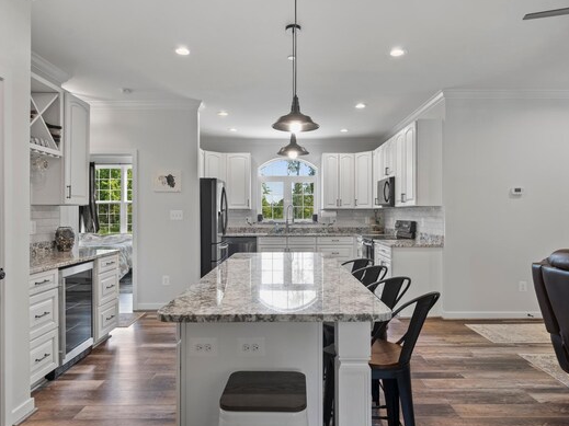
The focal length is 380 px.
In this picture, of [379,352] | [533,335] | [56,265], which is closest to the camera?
[379,352]

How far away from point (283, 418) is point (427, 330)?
3251mm

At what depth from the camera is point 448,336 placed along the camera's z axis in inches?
150

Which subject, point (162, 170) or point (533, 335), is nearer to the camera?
point (533, 335)

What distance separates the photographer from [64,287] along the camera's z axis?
2.95 metres

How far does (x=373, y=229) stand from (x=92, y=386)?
5.16 meters

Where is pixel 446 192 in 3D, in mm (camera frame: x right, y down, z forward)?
(1901, -243, 4443)

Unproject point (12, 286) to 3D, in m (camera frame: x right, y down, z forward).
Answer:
(-1.58, 0.43, 2.22)

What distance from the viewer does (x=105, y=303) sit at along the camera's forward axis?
367cm

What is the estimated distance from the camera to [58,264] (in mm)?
2888

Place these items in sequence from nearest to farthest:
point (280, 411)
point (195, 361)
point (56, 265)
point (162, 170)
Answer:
point (280, 411)
point (195, 361)
point (56, 265)
point (162, 170)

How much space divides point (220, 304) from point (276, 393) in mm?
419

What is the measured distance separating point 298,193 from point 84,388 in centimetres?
511

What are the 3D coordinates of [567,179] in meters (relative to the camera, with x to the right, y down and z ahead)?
(3.29, -0.39, 4.40)

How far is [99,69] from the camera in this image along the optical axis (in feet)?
12.3

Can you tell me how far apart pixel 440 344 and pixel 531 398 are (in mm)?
1070

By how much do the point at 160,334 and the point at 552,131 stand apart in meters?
4.93

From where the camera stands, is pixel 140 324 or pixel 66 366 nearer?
pixel 66 366

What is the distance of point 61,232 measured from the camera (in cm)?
361

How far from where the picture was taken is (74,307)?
311 cm

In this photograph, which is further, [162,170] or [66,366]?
[162,170]

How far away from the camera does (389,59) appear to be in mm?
3512

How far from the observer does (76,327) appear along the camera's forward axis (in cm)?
314
